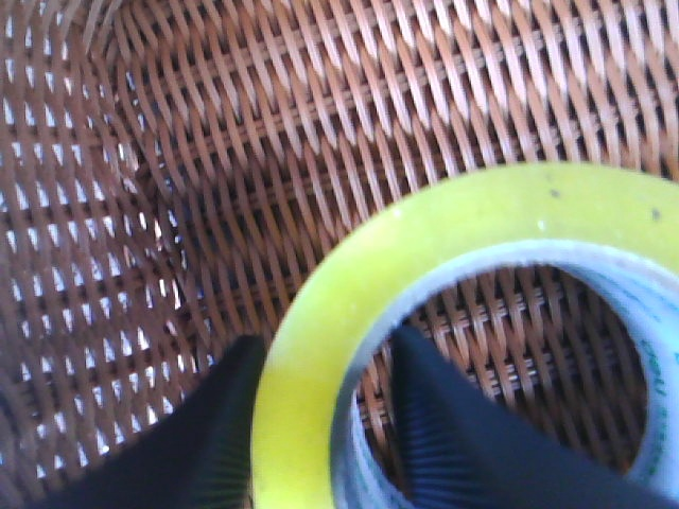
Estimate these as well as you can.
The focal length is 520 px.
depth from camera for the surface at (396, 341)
107 millimeters
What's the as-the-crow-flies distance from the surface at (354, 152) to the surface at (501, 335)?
72 millimeters
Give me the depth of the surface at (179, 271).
170 millimeters
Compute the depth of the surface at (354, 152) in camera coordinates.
163 millimeters
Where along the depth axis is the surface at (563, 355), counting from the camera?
156 millimeters
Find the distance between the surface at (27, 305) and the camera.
137 millimeters
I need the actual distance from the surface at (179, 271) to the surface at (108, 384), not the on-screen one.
39 millimeters
